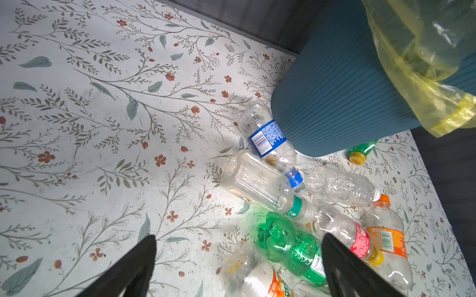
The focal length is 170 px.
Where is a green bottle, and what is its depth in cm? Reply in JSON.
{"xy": [290, 246], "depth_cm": 22.5}
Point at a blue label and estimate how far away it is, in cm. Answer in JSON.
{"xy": [268, 137], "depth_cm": 27.9}
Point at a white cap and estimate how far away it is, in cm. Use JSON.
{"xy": [377, 192], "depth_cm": 35.5}
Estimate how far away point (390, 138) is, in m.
0.540
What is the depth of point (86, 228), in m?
0.198
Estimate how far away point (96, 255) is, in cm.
19.3
